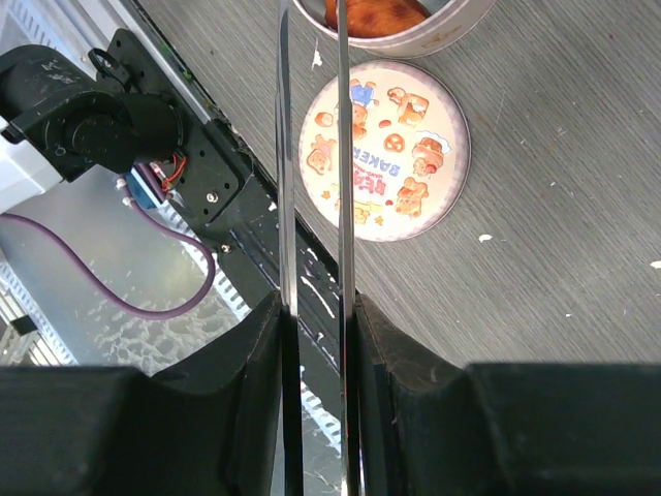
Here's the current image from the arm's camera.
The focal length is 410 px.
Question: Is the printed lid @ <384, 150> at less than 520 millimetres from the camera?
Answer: Yes

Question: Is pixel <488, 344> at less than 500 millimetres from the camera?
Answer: Yes

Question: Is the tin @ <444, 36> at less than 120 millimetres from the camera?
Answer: No

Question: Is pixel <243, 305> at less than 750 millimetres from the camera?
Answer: Yes

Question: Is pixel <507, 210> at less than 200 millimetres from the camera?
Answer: No

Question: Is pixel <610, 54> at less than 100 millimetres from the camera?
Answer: No

